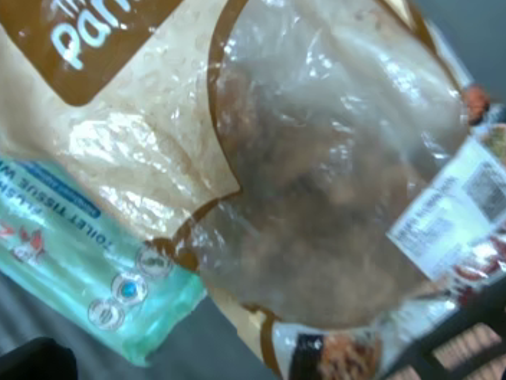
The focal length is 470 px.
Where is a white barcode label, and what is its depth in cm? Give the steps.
Position in the image: (473, 196)
Edge pixels: (410, 258), (502, 167)
Size in the image = sqrt((502 - 410)^2 + (258 - 167)^2) = 129 px
Actual size ≈ 4.8 cm
Distance from the camera = focal length * actual size / size in the image = 470 * 4.8 / 129 = 17.5 cm
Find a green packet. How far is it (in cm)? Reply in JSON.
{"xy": [10, 203], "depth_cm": 17.2}
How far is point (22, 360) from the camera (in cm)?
8.1
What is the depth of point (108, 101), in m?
0.133
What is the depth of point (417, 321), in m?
0.197
